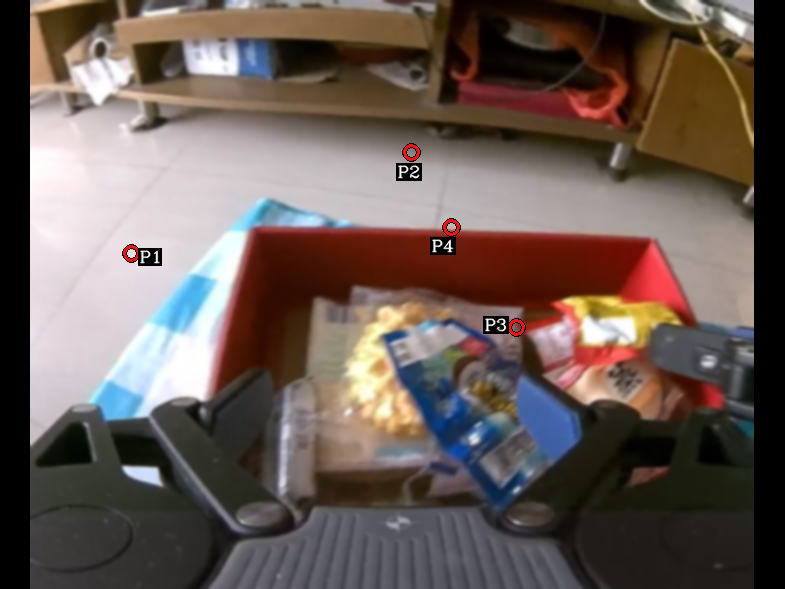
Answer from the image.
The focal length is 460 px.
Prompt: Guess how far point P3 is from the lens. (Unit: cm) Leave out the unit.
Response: 29.4

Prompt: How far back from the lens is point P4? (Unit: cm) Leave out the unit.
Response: 77.9

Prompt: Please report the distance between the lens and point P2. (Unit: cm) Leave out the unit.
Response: 91.0

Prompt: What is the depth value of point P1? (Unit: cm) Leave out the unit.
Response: 72.6

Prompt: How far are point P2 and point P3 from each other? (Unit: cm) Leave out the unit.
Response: 69.1

